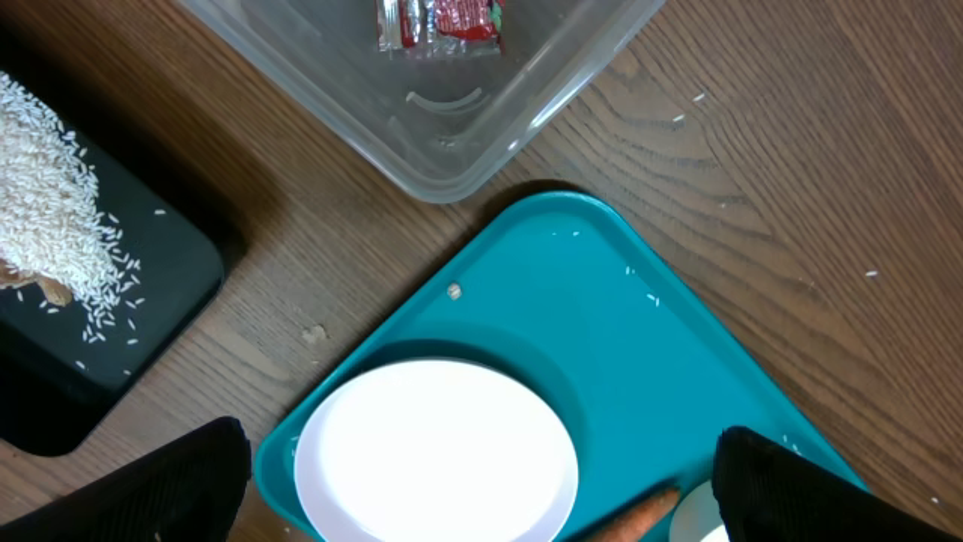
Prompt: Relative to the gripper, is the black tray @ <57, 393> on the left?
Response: Yes.

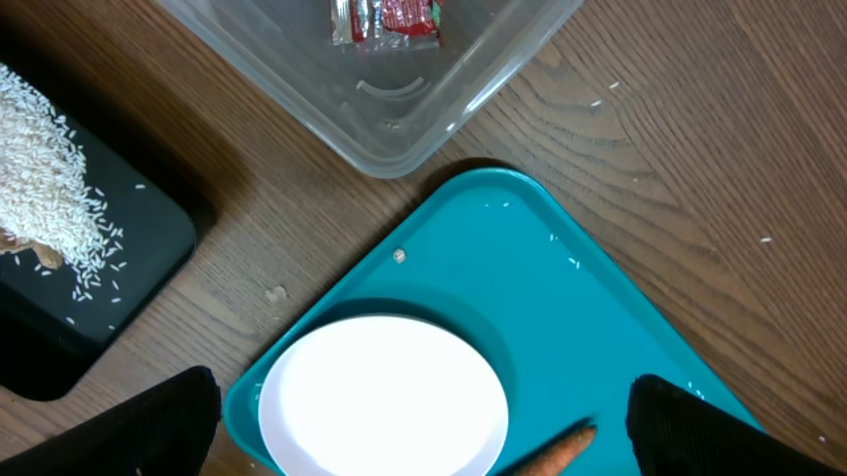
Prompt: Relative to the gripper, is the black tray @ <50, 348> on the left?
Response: Yes.

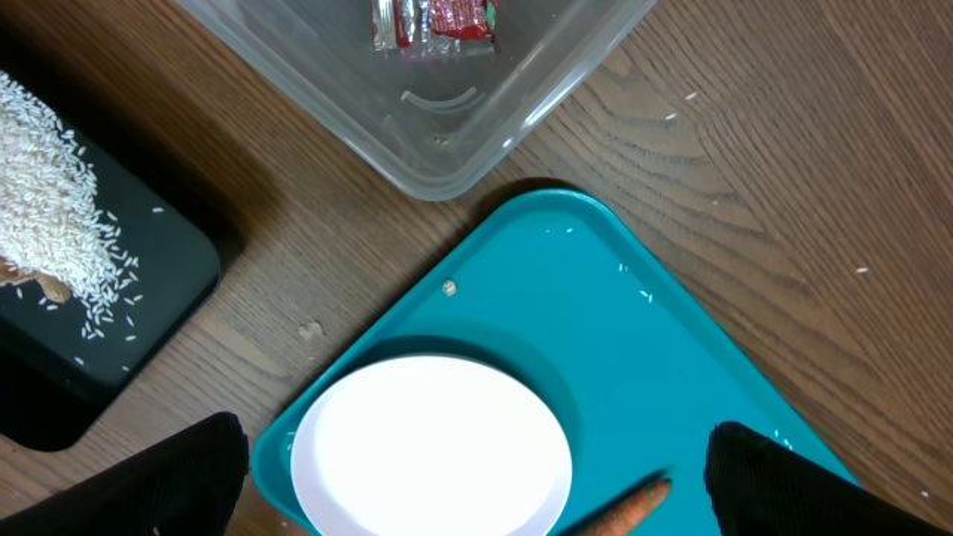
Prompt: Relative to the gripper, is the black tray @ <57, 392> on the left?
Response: Yes.

